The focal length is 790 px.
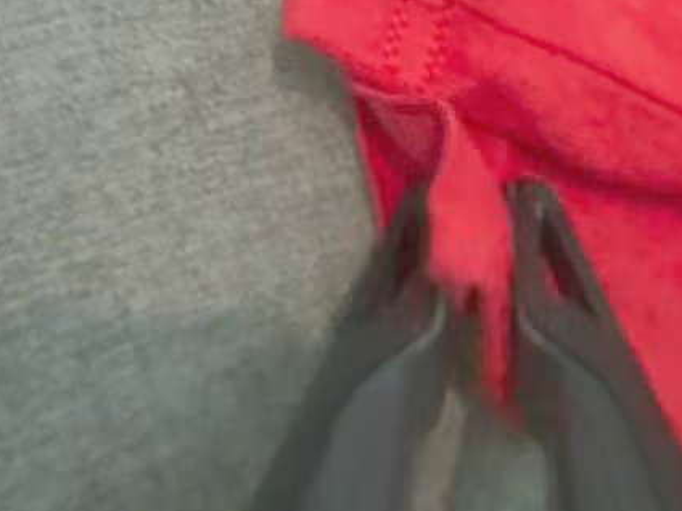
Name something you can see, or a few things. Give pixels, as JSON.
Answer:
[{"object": "red fabric", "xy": [468, 227]}]

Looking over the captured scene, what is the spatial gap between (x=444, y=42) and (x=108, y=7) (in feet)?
0.133

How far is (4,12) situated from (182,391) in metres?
0.048

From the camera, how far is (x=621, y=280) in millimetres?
95

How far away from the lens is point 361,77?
0.093 meters

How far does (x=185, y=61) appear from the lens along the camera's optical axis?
96 millimetres

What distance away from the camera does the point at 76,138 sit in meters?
0.092

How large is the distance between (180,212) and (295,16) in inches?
1.06

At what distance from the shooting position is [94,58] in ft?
0.309

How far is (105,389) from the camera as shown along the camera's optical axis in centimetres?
8.8

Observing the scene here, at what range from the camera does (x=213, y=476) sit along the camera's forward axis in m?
0.088

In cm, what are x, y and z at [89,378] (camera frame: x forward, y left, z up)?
(8.8, 2.6, -1.2)

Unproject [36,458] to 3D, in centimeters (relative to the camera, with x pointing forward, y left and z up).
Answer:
(8.6, 3.0, -2.0)

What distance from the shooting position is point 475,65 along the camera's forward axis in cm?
9.1

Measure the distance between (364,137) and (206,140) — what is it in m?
0.018
